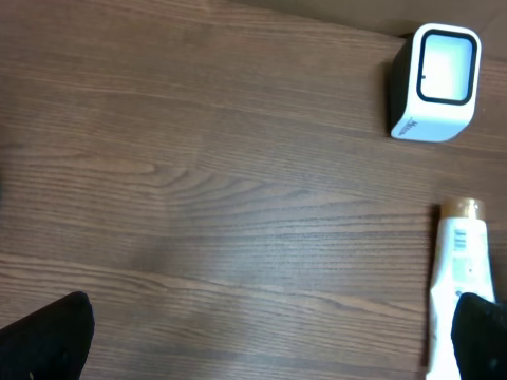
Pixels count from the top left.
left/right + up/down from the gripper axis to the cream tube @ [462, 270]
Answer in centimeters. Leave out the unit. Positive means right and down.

22.7, 18.8

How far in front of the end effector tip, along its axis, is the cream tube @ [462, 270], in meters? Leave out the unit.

0.248

